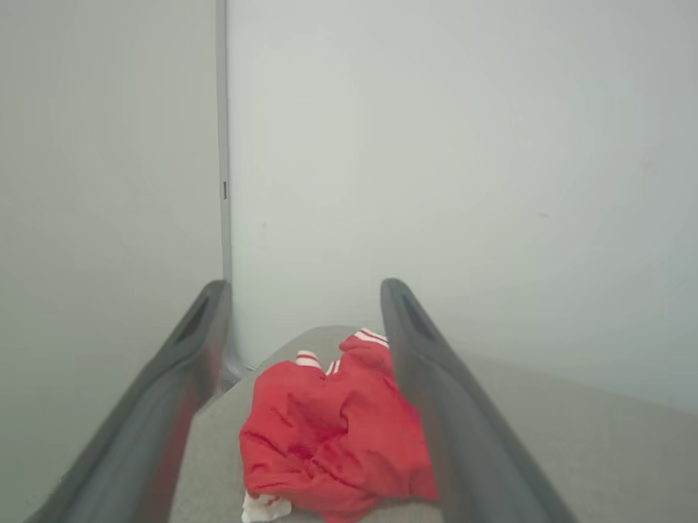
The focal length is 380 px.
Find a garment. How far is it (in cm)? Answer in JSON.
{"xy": [333, 448], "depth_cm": 28.8}
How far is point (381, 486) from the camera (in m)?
0.27
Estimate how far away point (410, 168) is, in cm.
63.1
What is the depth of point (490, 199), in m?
0.59
